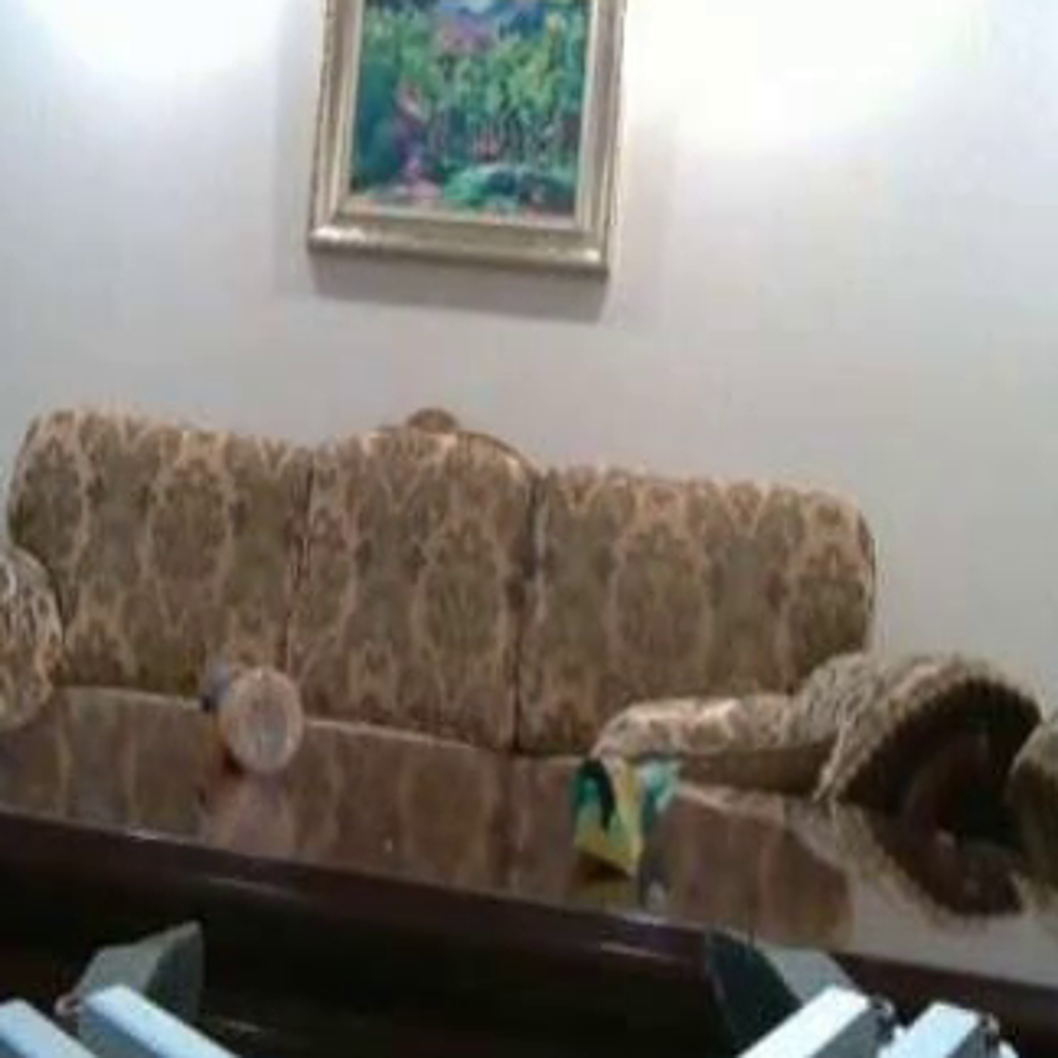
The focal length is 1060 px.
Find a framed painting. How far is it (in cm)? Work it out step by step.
Pixel: (475, 44)
Endpoints: (320, 84), (620, 106)
Size in pixels = √((620 − 320)² + (106 − 84)²) = 301 px
Physical size ≈ 76.6 cm
Depth = focal length × physical size ÷ size in pixels = 1060 × 76.6 ÷ 301 = 269.8 cm
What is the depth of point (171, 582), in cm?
242.4
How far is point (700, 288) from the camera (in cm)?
258.7
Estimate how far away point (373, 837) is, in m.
0.66
